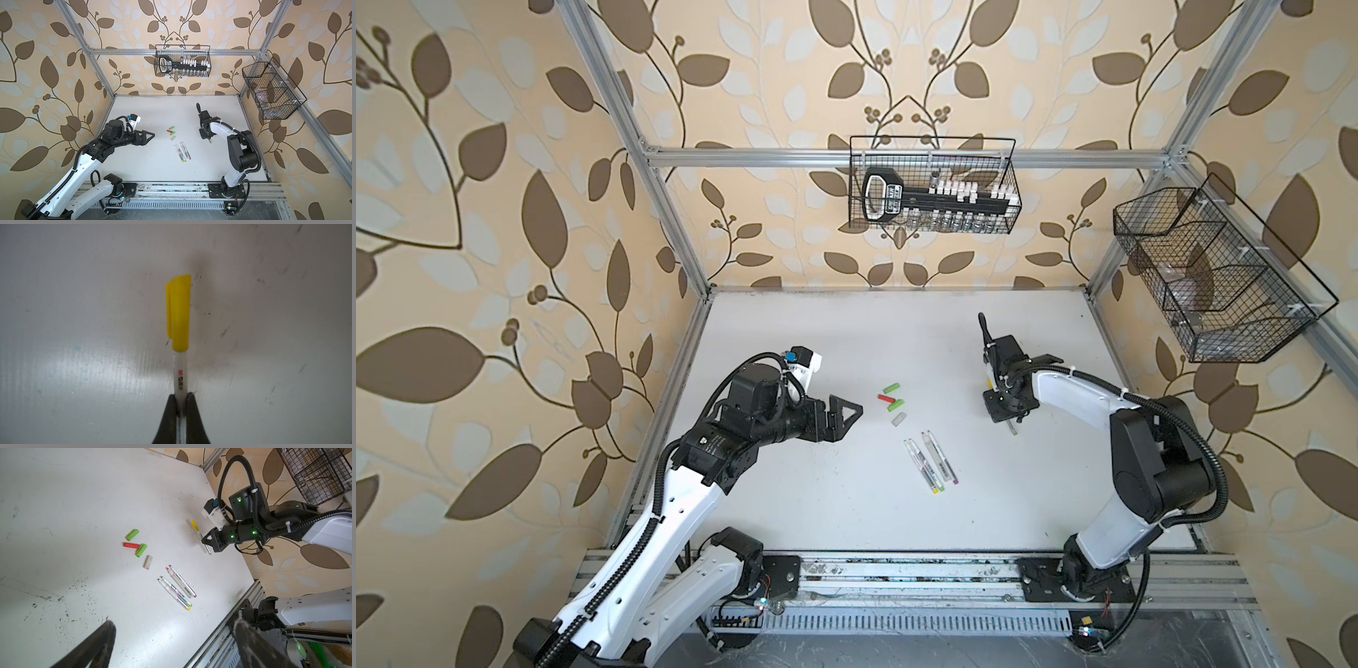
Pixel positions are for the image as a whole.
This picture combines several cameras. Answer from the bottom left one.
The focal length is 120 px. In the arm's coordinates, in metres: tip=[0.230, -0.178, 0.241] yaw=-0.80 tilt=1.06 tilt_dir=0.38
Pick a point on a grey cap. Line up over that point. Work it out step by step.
Grey cap: at (148, 561)
Going straight down, the gripper lands at: (116, 625)
Error right in the image ≈ 0.052 m
Error up in the image ≈ 0.146 m
Image right, in the arm's axes = (cos(yaw), sin(yaw)) = (cos(-0.80), sin(-0.80)) = (0.697, -0.717)
Image up, in the arm's axes = (-sin(yaw), cos(yaw)) = (0.717, 0.697)
Move = error right × image right + error up × image up = 0.052 × (0.697, -0.717) + 0.146 × (0.717, 0.697) = (0.141, 0.064) m
New position = tip + move = (0.230, -0.178) + (0.141, 0.064) = (0.371, -0.114) m
Length of the move = √(0.141² + 0.064²) = 0.155 m
Already lined up (within 0.02 m)? 0.155 ≥ 0.02, so no
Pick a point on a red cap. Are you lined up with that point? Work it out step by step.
Red cap: at (131, 545)
Going straight down, the gripper lands at: (116, 625)
Error right in the image ≈ 0.000 m
Error up in the image ≈ 0.176 m
Image right, in the arm's axes = (cos(yaw), sin(yaw)) = (cos(-0.80), sin(-0.80)) = (0.697, -0.717)
Image up, in the arm's axes = (-sin(yaw), cos(yaw)) = (0.717, 0.697)
Move = error right × image right + error up × image up = 0.000 × (0.697, -0.717) + 0.176 × (0.717, 0.697) = (0.126, 0.123) m
New position = tip + move = (0.230, -0.178) + (0.126, 0.123) = (0.356, -0.055) m
Length of the move = √(0.126² + 0.123²) = 0.176 m
Lined up (within 0.02 m)? 0.176 ≥ 0.02, so no
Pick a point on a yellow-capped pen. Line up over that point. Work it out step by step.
Yellow-capped pen: at (199, 534)
Going straight down, the gripper lands at: (116, 625)
Error right in the image ≈ 0.254 m
Error up in the image ≈ 0.312 m
Image right, in the arm's axes = (cos(yaw), sin(yaw)) = (cos(-0.80), sin(-0.80)) = (0.697, -0.717)
Image up, in the arm's axes = (-sin(yaw), cos(yaw)) = (0.717, 0.697)
Move = error right × image right + error up × image up = 0.254 × (0.697, -0.717) + 0.312 × (0.717, 0.697) = (0.401, 0.035) m
New position = tip + move = (0.230, -0.178) + (0.401, 0.035) = (0.631, -0.143) m
Length of the move = √(0.401² + 0.035²) = 0.403 m
Already lined up (within 0.02 m)? 0.403 ≥ 0.02, so no
